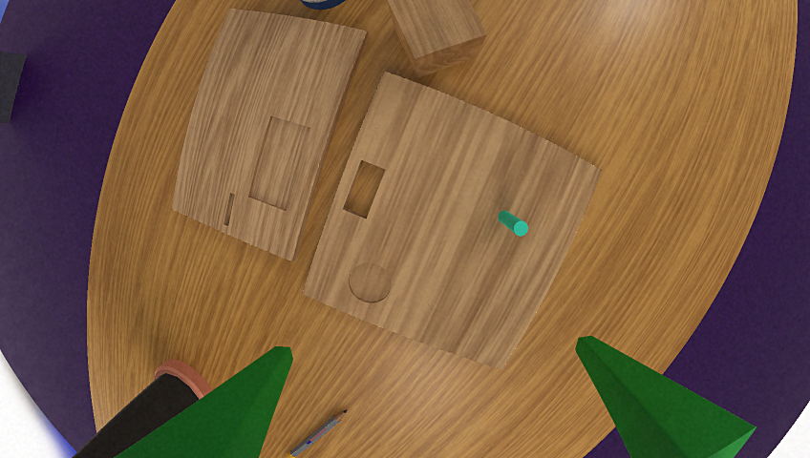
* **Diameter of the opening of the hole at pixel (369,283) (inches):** 1.4 in
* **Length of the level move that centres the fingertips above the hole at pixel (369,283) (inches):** 2.3 in
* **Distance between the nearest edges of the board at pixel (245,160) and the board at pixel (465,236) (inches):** 0.6 in
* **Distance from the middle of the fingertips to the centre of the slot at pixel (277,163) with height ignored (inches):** 5.5 in
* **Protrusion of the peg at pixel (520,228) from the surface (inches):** 1.9 in
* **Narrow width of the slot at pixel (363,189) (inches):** 0.8 in
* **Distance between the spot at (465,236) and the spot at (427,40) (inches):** 5.7 in
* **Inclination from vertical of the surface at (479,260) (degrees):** 90 deg
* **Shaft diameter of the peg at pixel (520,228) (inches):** 0.4 in
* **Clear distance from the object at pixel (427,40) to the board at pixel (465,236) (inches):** 0.2 in
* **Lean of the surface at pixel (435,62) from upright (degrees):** 0 deg
